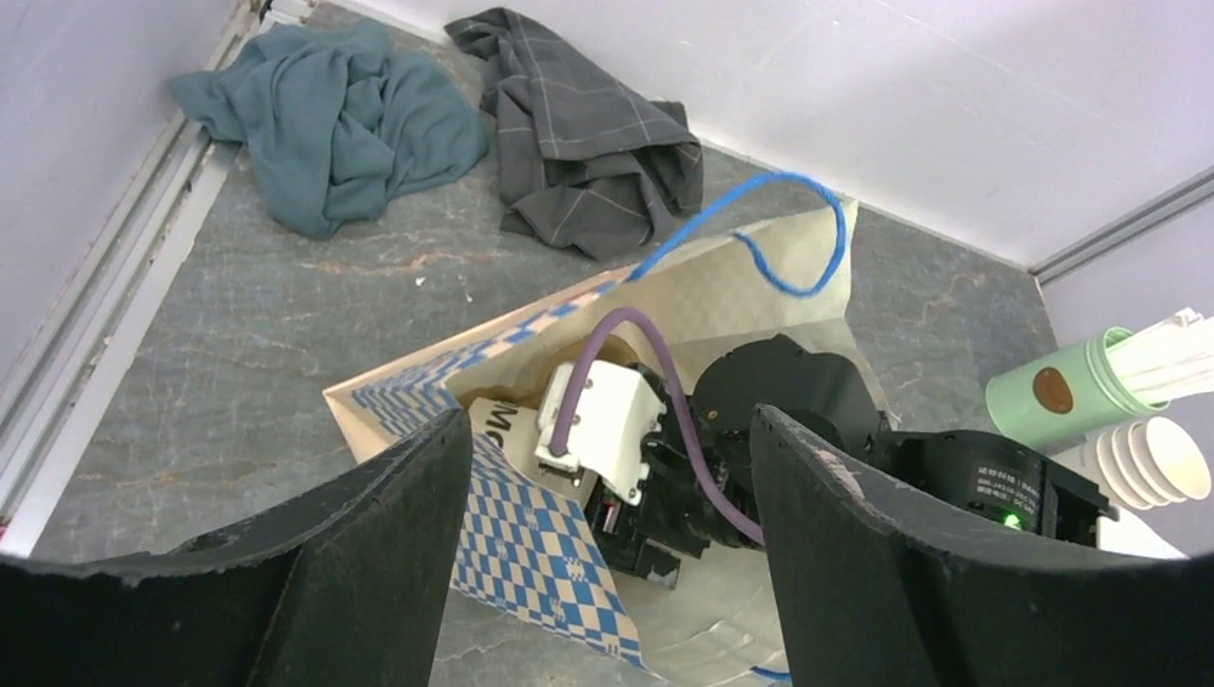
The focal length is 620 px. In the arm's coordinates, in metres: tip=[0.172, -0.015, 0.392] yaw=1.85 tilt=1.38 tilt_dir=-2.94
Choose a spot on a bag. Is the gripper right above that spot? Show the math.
Bag: pixel (537, 568)
Going straight down, the gripper lands at: (420, 593)
Gap right in the picture ≈ 0.023 m
Gap up in the picture ≈ -0.013 m (as if seen from straight overhead; perspective puts the point's pixel above the landing spot)
Picture right, in the arm's axes = (cos(yaw), sin(yaw)) = (cos(1.85), sin(1.85)) = (-0.276, 0.961)
Picture up, in the arm's axes = (-sin(yaw), cos(yaw)) = (-0.961, -0.276)
Move = gap right × picture right + gap up × picture up = 0.023 × (-0.276, 0.961) + (-0.013) × (-0.961, -0.276) = (0.006, 0.026) m
Goal = tip + move = (0.172, -0.015) + (0.006, 0.026) = (0.178, 0.011) m
Distance to move = √(0.006² + 0.026²) = 0.027 m
Lined up (within 0.02 m)? 0.027 ≥ 0.02, so no
